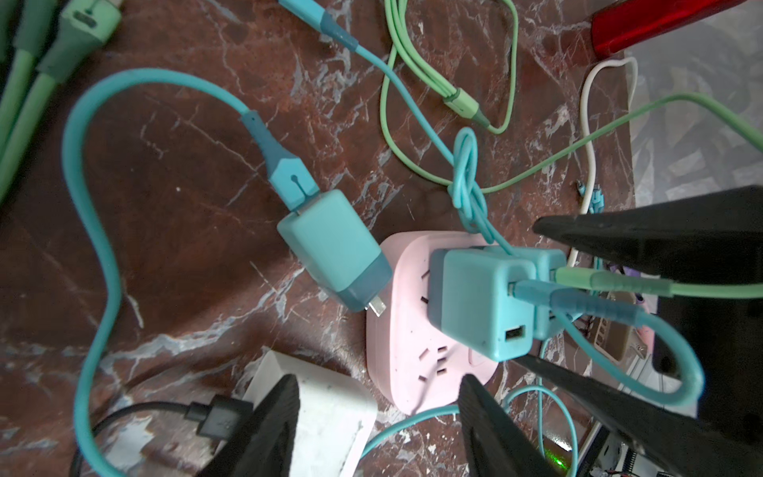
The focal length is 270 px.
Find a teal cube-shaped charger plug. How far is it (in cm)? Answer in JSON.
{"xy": [327, 235], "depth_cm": 10.7}
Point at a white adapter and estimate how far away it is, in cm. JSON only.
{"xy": [337, 404], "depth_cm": 12.4}
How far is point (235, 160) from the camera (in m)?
0.123
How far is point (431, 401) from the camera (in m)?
0.155
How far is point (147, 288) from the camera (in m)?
0.109
